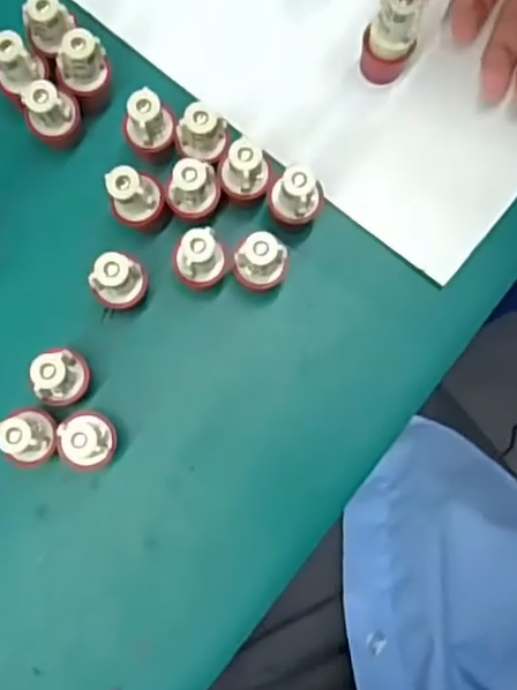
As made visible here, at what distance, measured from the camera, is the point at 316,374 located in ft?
1.099

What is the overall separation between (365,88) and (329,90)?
17 millimetres

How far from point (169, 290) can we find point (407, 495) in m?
0.191

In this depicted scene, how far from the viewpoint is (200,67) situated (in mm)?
353

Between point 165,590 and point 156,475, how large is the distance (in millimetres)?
47

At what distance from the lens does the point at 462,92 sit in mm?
351

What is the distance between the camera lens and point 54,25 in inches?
12.43

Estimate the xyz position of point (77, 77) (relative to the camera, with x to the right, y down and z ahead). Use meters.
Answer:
(-0.079, -0.116, 0.317)

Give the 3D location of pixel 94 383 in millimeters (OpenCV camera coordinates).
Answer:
(-74, 17, 332)

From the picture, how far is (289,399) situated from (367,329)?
4.7 cm

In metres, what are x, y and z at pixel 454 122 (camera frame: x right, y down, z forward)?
(0.091, -0.104, 0.351)

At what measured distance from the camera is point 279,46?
0.356m

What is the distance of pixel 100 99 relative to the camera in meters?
0.345

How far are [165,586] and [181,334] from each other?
0.108 meters

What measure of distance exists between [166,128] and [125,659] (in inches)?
8.91

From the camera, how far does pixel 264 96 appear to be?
0.351m

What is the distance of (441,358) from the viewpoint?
13.31 inches

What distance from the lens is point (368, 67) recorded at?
1.138 ft
